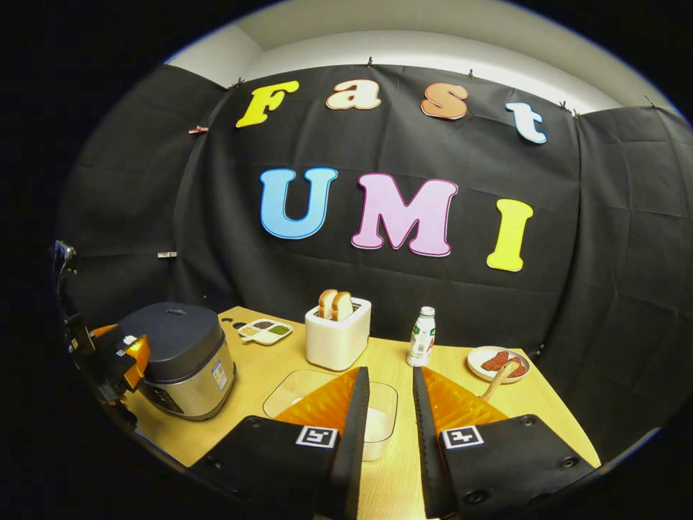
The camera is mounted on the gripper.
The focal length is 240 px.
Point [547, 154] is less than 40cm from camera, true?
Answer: Nope.
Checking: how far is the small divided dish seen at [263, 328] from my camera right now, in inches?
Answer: Roughly 28.1in.
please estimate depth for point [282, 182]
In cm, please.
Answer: Roughly 83.7cm.
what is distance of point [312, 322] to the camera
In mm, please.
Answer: Roughly 536mm.
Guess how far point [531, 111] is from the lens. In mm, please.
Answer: Roughly 606mm.
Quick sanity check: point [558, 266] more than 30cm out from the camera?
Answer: Yep.
